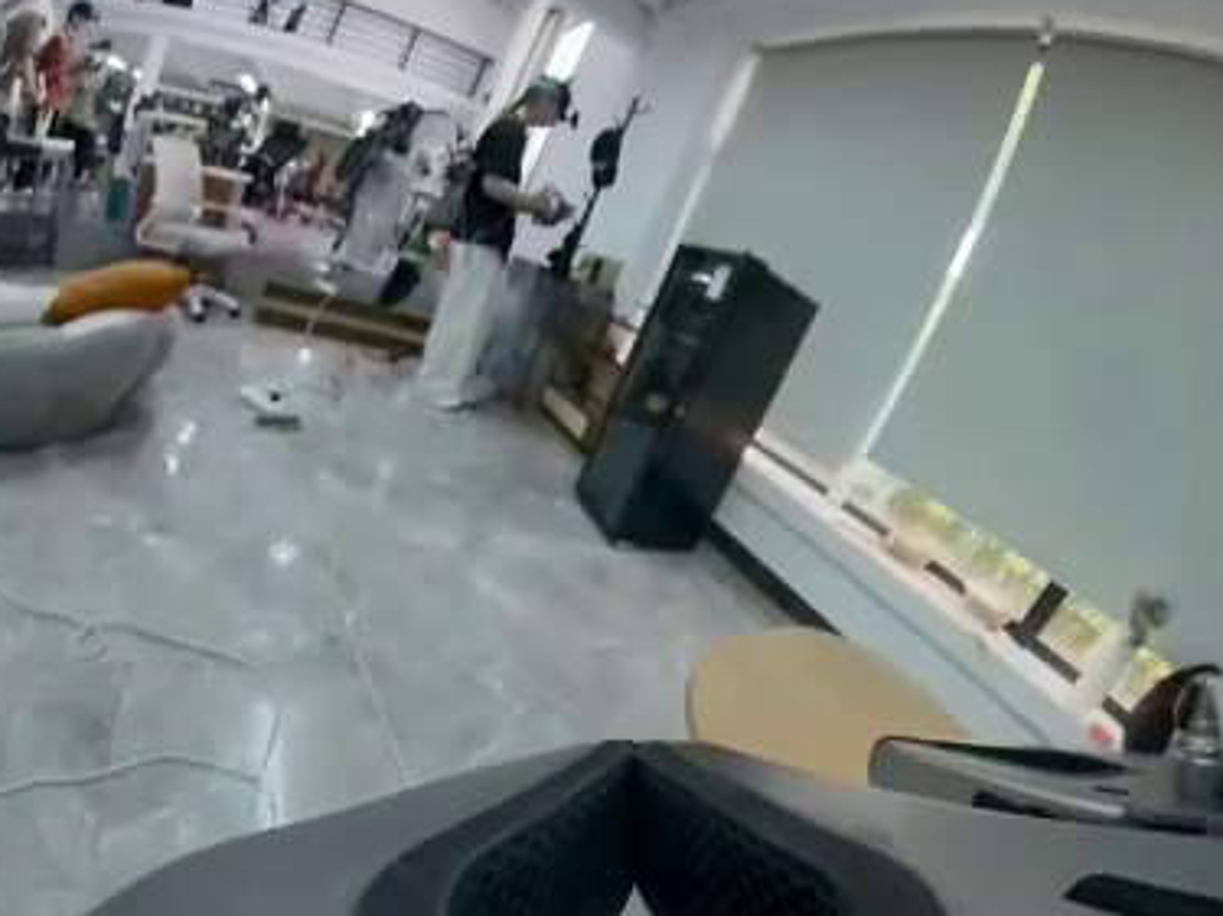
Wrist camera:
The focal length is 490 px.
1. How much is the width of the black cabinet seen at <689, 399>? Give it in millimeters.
About 504 millimeters.
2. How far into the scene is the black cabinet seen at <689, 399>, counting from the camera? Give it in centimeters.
Roughly 150.7 centimeters.
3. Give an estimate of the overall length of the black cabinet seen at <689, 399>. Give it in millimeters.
I'd put the black cabinet seen at <689, 399> at 1017 millimeters.
